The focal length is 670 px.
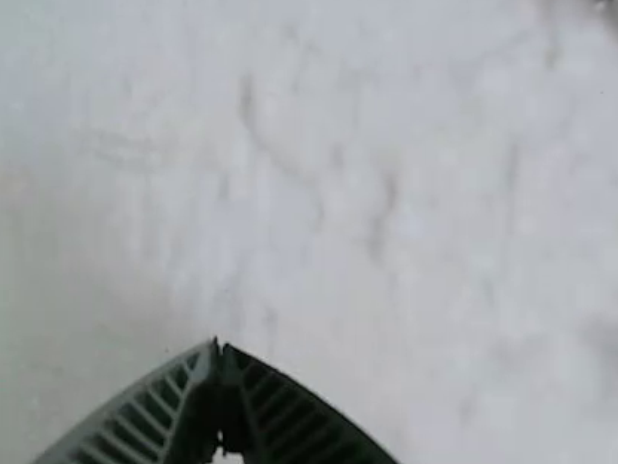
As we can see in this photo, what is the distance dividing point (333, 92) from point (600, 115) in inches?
2.51

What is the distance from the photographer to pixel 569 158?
16.6 cm

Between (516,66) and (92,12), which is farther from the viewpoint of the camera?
(92,12)

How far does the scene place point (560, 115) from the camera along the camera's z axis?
0.169 meters

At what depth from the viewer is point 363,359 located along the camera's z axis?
16.2cm

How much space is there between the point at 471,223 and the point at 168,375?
0.279ft

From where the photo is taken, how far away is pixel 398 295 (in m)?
0.164

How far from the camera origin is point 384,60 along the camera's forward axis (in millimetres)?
179

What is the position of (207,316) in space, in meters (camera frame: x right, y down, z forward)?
(-0.026, 0.021, 0.170)

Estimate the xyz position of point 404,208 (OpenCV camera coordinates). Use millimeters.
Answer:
(23, -6, 169)

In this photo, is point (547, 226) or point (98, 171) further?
point (98, 171)

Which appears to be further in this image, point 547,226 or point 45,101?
point 45,101

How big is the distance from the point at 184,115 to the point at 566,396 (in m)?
0.117

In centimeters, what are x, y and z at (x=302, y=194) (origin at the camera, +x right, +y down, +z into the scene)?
(-0.2, -1.0, 17.4)

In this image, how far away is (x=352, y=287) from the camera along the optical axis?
6.54 inches

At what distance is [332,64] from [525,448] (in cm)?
10.4

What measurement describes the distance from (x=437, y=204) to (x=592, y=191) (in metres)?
0.034

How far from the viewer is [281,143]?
0.178 m

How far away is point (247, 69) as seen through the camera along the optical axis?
18.5 cm

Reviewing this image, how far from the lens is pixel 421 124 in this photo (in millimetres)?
174

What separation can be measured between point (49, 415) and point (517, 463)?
0.113 meters
